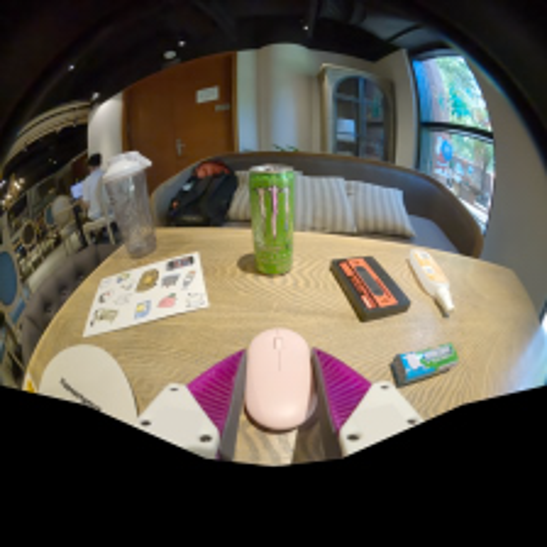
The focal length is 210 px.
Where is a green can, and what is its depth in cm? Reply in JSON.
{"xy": [269, 186], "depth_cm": 23.8}
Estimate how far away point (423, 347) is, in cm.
19.5
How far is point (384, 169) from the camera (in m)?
1.099
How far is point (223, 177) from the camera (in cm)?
120.8
